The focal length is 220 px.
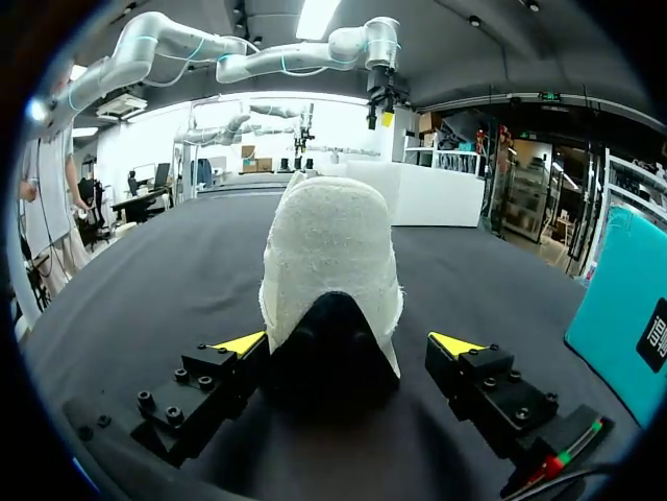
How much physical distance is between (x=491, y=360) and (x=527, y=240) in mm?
5342

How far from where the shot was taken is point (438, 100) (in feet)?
11.587

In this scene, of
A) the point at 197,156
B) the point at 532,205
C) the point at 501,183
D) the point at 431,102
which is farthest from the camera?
the point at 431,102

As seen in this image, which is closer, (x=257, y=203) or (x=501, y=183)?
(x=257, y=203)

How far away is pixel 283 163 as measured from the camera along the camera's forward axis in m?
3.733

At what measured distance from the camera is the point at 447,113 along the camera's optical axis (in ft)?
12.240

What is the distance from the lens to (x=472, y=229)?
548 mm

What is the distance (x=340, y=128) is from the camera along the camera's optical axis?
4.087m

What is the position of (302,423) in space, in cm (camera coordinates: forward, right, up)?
(9.4, -2.6, -9.2)

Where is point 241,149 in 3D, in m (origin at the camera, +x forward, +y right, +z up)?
(3.521, -2.094, 2.076)

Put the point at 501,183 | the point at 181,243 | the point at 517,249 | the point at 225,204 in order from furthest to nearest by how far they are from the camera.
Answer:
the point at 501,183
the point at 225,204
the point at 517,249
the point at 181,243

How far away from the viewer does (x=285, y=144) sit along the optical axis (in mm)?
3713

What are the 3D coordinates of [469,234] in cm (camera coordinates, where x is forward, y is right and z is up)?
(49.4, 30.5, 5.7)

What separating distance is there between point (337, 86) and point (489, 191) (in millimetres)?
3688

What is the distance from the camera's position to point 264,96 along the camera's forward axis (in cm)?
337.8

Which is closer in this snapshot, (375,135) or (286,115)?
(286,115)

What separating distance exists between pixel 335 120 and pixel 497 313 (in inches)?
190.06

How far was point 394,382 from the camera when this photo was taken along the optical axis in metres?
0.122

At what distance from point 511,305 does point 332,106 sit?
193.38 inches

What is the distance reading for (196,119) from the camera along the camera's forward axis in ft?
4.144

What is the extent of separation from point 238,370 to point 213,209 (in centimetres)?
63.2

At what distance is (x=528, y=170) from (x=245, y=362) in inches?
214.57
